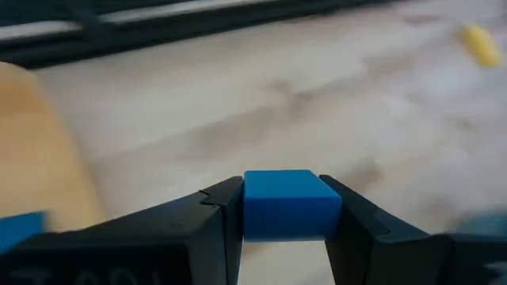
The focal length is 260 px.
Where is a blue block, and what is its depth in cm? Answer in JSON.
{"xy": [291, 202], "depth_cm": 8.0}
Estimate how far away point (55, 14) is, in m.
0.232
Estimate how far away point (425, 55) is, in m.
0.380
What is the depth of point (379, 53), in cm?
35.4
